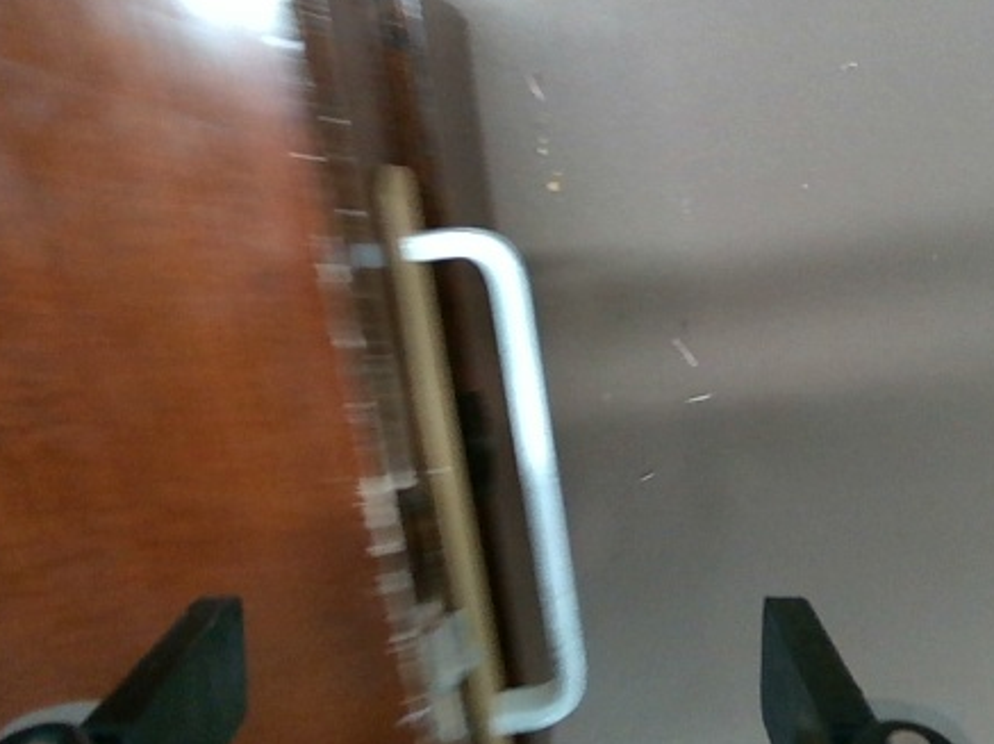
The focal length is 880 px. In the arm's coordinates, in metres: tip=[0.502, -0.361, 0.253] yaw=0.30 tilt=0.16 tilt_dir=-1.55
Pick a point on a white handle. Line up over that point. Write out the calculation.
White handle: at (524, 708)
Going straight down, the gripper lands at: (541, 405)
Gap right in the picture ~ -0.006 m
Gap up in the picture ~ -0.095 m
Picture right, in the arm's axes = (cos(yaw), sin(yaw)) = (cos(0.30), sin(0.30)) = (0.955, 0.296)
Picture up, in the arm's axes = (-sin(yaw), cos(yaw)) = (-0.296, 0.955)
Move = gap right * picture right + gap up * picture up = -0.006 * (0.955, 0.296) + (-0.095) * (-0.296, 0.955) = (0.022, -0.093) m
Goal = tip + move = (0.502, -0.361) + (0.022, -0.093) = (0.524, -0.454) m
Distance to move = sqrt(0.022**2 + (-0.093)**2) = 0.096 m
Lined up to begin with (within 0.02 m)? 0.096 >= 0.02, so no
